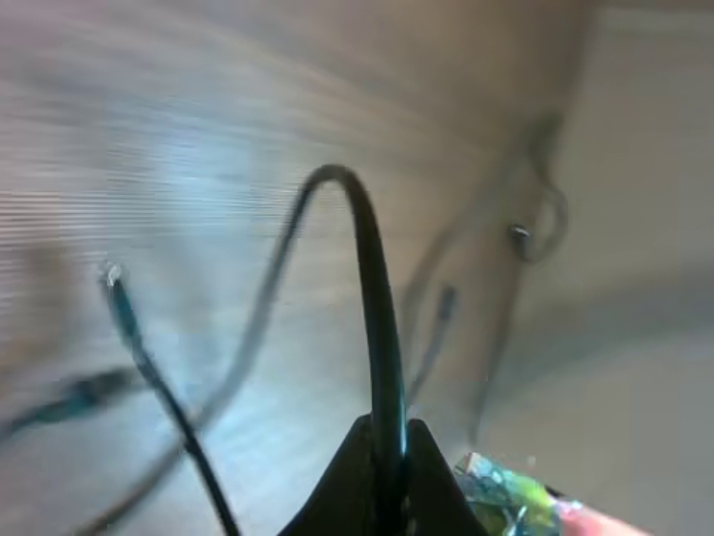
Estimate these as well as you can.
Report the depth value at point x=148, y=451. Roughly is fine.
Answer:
about 0.26 m
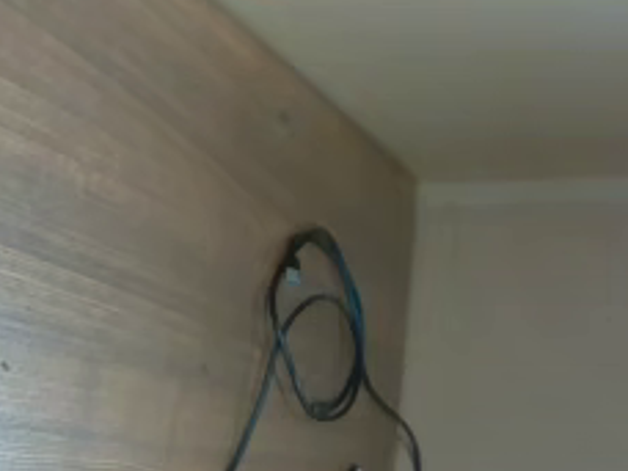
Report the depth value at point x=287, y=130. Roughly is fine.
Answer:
about 0.80 m
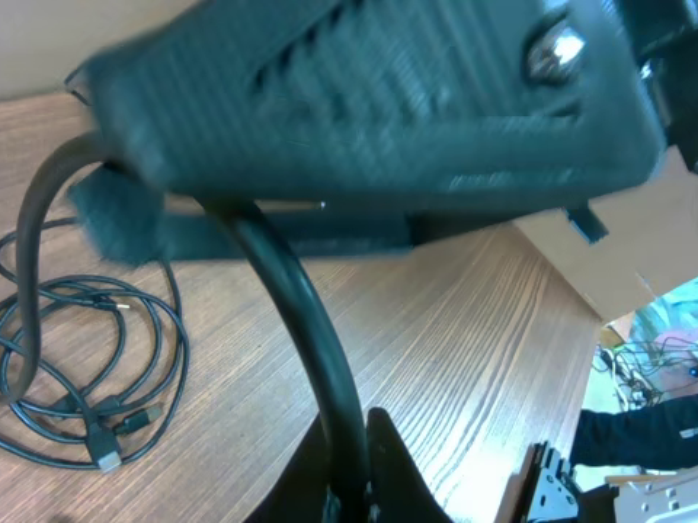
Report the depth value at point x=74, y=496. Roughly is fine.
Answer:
about 0.36 m
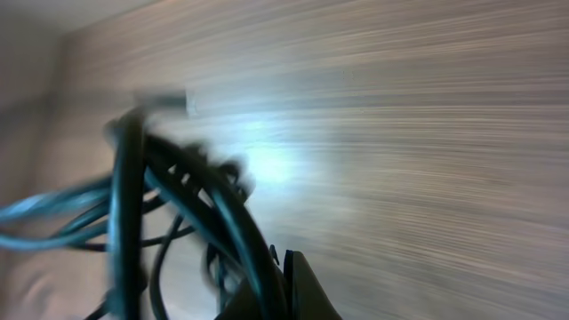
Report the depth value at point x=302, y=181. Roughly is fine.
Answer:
about 0.34 m
